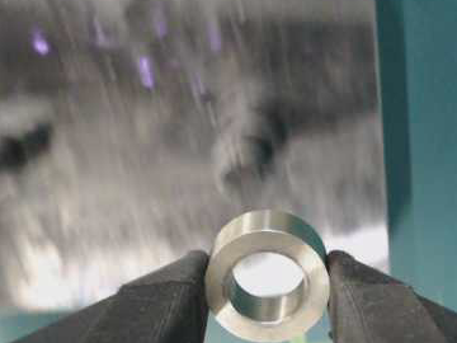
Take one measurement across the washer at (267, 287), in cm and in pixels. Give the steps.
True span: about 2.6 cm
Opposite edges: (267, 210), (267, 342)
Span in the image = 342 - 210 = 132 px
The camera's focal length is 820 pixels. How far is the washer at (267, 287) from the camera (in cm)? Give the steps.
Depth = focal length * true span / span in the image = 820 * 2.6 / 132 = 16.2 cm
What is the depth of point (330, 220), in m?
0.237
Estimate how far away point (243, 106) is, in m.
0.226
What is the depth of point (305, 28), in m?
0.218
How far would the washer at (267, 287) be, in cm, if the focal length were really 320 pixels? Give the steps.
Depth = focal length * true span / span in the image = 320 * 2.6 / 132 = 6.3 cm
